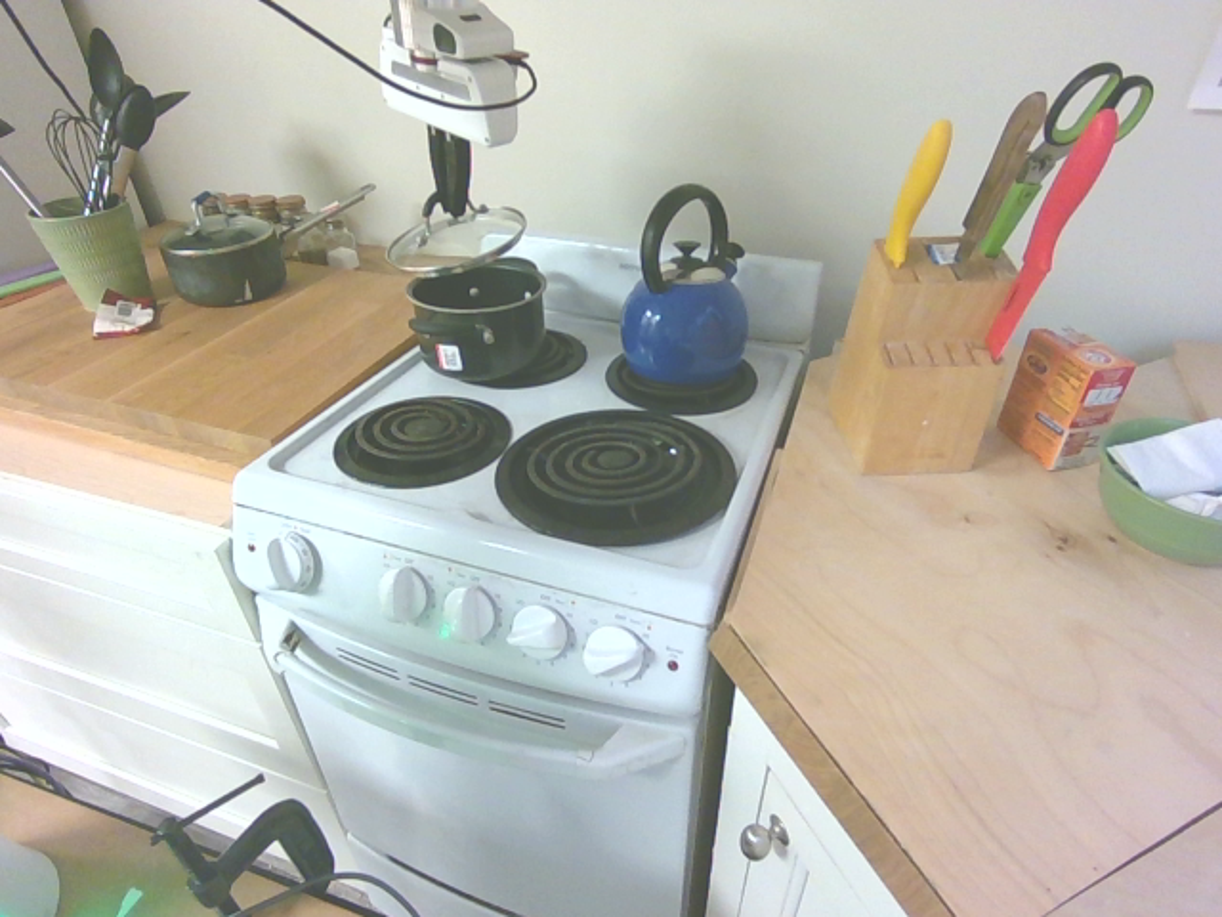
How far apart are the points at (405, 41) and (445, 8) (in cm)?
5.2
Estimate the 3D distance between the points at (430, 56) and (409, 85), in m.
0.067
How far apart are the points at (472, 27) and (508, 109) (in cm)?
7.4
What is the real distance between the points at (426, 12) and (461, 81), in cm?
6.2
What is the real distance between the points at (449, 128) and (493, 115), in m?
0.074
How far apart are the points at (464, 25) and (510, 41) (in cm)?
4.4
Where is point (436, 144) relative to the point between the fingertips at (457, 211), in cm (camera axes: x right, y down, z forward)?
-1.3, -5.7, -4.6
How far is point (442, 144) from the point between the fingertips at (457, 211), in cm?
7.6
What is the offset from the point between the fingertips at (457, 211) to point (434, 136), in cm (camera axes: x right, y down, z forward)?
-1.4, -6.3, -5.0
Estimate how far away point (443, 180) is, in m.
0.817
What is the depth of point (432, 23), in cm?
67.9
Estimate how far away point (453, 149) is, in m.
0.781
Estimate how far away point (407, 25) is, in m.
0.695
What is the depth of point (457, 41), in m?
0.668
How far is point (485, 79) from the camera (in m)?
0.689
